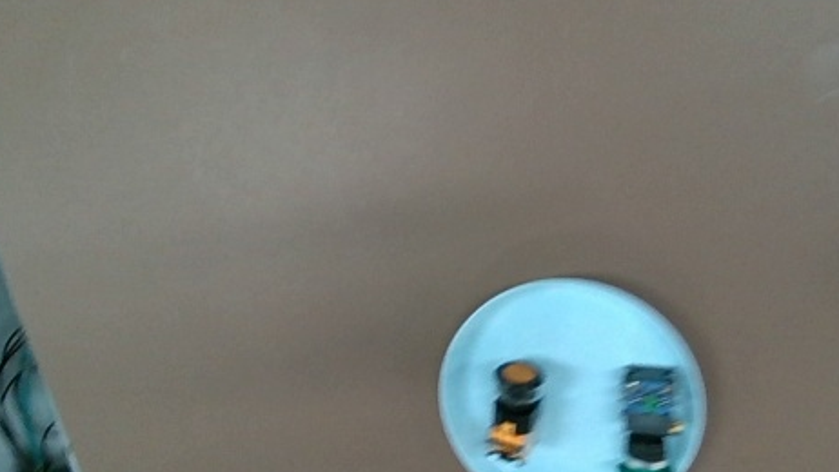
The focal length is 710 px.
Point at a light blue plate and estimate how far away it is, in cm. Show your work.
Location: (583, 329)
Endpoints: (440, 400), (705, 400)
Apparent span = 705 - 440 = 265 px
Real span ~ 18.6 cm
Depth = focal length * real span / apparent span = 710 * 18.6 / 265 = 49.8 cm
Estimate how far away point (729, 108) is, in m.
0.432
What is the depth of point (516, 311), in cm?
49.9
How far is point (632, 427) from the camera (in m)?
0.469
